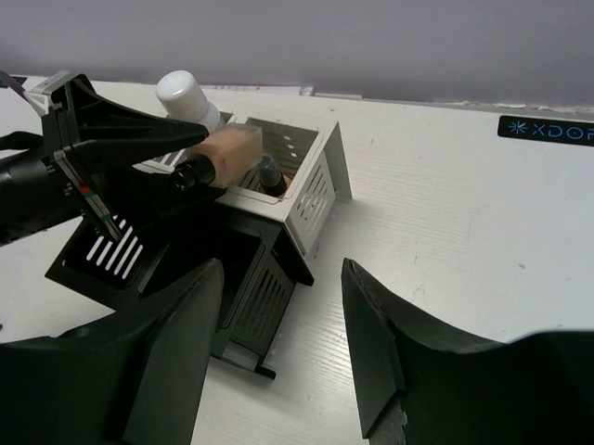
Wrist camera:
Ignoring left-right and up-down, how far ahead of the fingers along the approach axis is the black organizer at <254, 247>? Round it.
4 inches

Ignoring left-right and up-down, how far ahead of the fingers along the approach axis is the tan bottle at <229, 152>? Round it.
5 inches

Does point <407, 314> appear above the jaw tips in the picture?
No

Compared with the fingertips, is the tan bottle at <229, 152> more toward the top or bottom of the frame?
Top

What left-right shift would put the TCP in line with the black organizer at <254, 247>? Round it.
Left: 1 inch

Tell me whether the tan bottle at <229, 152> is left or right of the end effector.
Left

